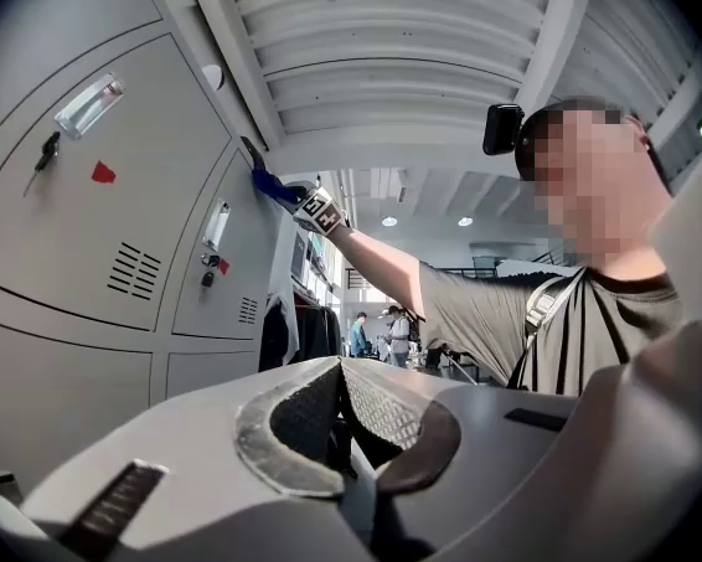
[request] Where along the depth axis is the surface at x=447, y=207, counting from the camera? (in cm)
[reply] 495.6 cm
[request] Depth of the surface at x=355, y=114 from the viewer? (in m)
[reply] 1.092 m
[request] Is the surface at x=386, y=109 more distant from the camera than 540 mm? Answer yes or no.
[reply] Yes
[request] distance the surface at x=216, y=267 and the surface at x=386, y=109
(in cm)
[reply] 151.4 cm
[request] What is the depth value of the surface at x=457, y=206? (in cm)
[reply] 488.3 cm
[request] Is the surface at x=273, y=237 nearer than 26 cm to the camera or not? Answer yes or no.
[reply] No
